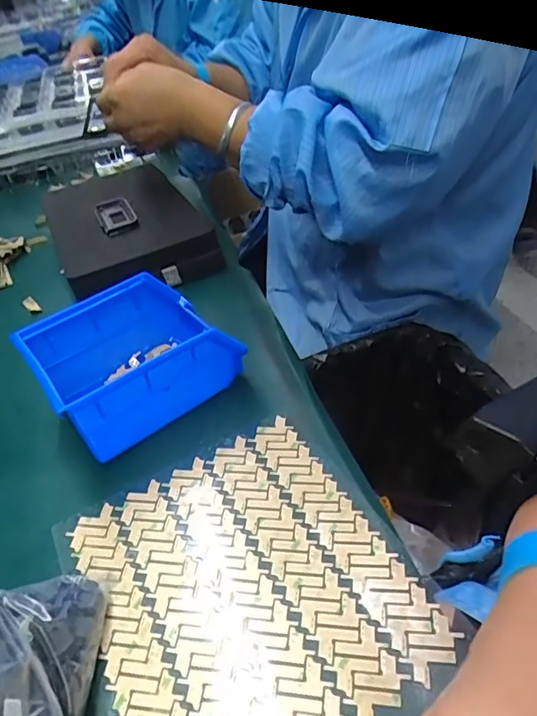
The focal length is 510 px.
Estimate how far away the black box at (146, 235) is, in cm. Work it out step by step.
Edge pixels: (58, 261), (211, 223)
Real size ≈ 18.3 cm
Apparent size = √((211 − 58)² + (261 − 223)²) = 158 px
Distance = focal length × real size / apparent size = 510 × 18.3 / 158 = 59.1 cm
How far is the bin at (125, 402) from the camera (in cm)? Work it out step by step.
Edge pixels: (50, 404), (197, 314)
Real size ≈ 13.5 cm
Apparent size = √((197 − 50)² + (404 − 314)²) = 172 px
Distance = focal length × real size / apparent size = 510 × 13.5 / 172 = 40.0 cm
